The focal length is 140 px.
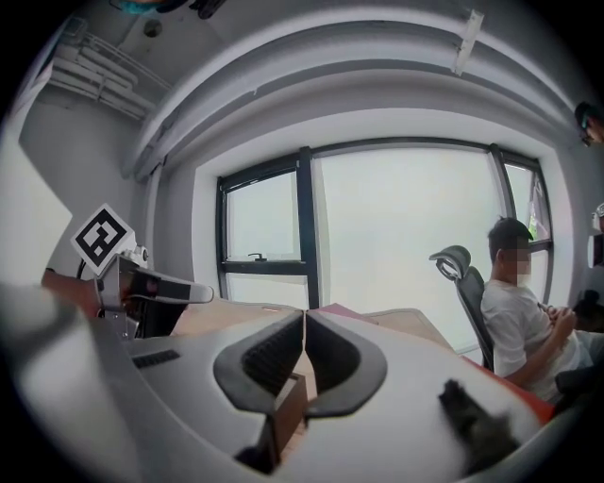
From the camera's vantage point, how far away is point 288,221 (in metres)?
1.11

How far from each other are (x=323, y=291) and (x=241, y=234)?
0.89 meters

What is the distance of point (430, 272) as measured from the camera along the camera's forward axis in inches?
31.14

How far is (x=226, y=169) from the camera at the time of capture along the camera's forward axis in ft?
3.84

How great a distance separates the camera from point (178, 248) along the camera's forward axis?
3.570ft

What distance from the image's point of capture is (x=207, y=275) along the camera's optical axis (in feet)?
3.67

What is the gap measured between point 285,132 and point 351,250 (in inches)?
36.45

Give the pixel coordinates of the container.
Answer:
(286, 407)

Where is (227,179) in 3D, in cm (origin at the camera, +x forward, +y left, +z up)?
(127.4, 77.4, 62.1)

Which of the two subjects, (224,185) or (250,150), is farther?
(224,185)

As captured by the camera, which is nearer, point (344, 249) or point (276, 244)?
point (344, 249)

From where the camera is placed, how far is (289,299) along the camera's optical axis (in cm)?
109.6

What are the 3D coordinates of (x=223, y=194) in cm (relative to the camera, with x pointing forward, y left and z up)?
(128.1, 81.6, 46.6)

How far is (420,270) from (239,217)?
1.55 m

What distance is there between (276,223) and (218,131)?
3.175 ft

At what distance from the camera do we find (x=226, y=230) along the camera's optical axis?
4.256 ft

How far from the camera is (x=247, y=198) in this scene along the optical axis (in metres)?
1.24

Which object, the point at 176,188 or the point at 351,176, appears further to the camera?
the point at 176,188
